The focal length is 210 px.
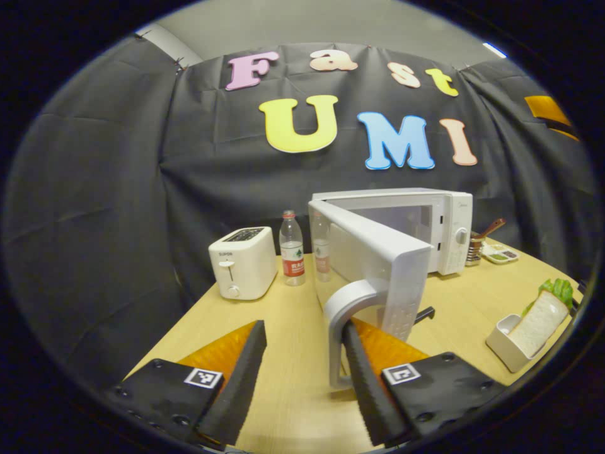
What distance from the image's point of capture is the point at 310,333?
1.188ft

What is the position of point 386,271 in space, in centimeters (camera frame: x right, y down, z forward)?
(5.4, 3.2, 11.9)

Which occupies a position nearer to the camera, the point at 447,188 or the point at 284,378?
the point at 284,378

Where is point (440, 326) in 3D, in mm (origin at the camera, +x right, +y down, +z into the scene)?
(289, 233, 297)

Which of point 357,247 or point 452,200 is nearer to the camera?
point 357,247

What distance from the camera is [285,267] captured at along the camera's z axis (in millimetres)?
587

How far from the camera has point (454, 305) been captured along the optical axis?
34.9cm

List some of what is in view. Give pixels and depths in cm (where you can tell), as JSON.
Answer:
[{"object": "microwave", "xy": [439, 221], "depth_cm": 45.8}, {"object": "sandwich", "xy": [540, 314]}]

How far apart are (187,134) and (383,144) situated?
917mm

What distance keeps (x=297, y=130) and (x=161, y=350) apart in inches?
38.53

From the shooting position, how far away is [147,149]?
643 mm

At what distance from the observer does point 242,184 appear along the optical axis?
806 millimetres

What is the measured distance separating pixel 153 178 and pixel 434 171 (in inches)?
51.54

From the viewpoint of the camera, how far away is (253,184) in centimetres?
80.8

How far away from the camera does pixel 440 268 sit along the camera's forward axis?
0.48m

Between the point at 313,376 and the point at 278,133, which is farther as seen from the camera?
the point at 278,133

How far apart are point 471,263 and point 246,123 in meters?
1.10

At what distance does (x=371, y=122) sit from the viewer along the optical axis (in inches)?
30.14
